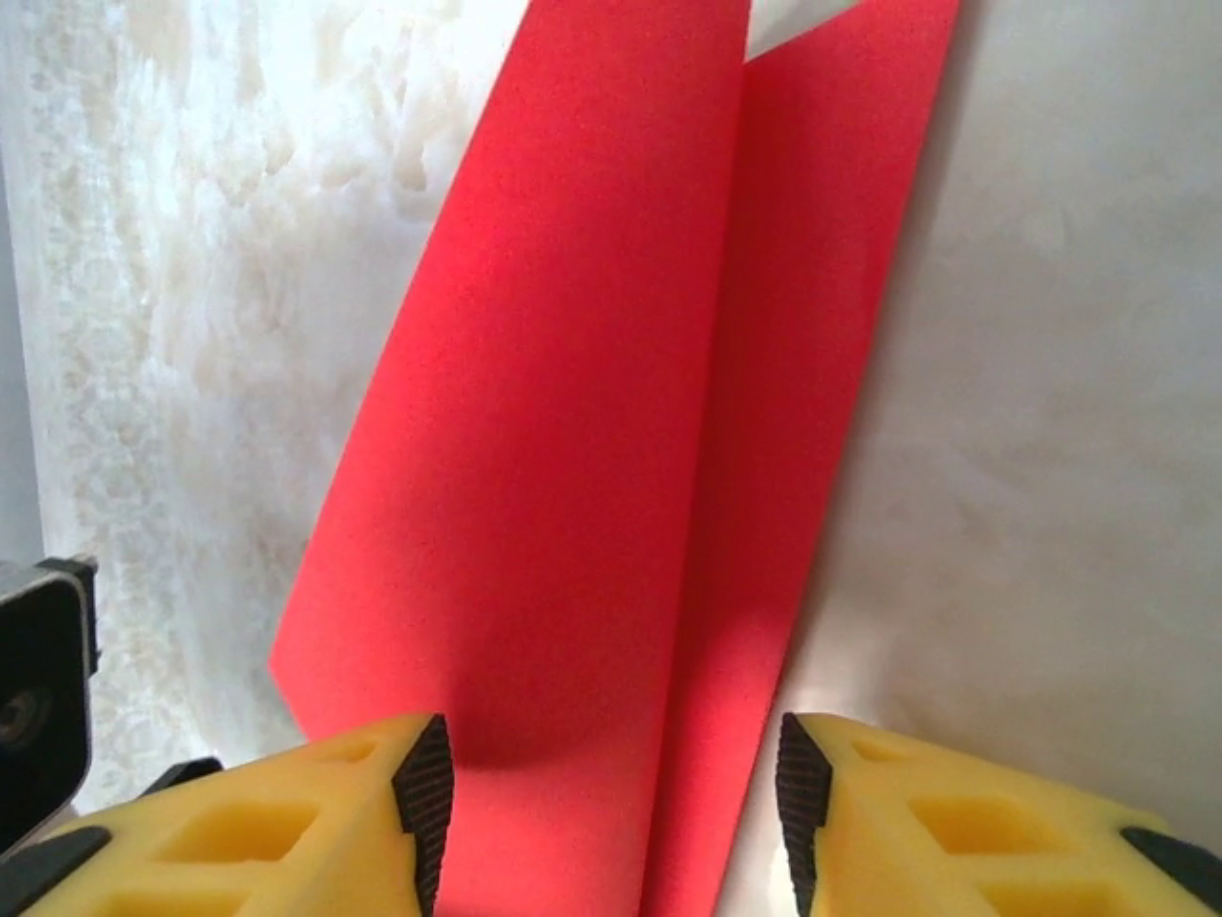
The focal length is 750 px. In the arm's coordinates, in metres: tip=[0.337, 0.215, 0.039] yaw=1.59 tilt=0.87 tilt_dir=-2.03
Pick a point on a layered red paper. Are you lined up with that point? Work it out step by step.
Layered red paper: pixel (655, 553)
Spot straight below the gripper: (729, 699)
Offset right in the image: about -0.007 m
Offset up in the image: about 0.022 m
Image right, in the arm's axes = (cos(yaw), sin(yaw)) = (cos(1.59), sin(1.59)) = (-0.019, 1.000)
Image up, in the arm's axes = (-sin(yaw), cos(yaw)) = (-1.000, -0.019)
Move = offset right * image right + offset up * image up = -0.007 * (-0.019, 1.000) + 0.022 * (-1.000, -0.019) = (-0.022, -0.007) m
Goal = tip + move = (0.337, 0.215) + (-0.022, -0.007) = (0.315, 0.208) m
Length of the move = sqrt((-0.022)^2 + (-0.007)^2) = 0.023 m
Lined up (within 0.02 m)? 0.023 >= 0.02, so no
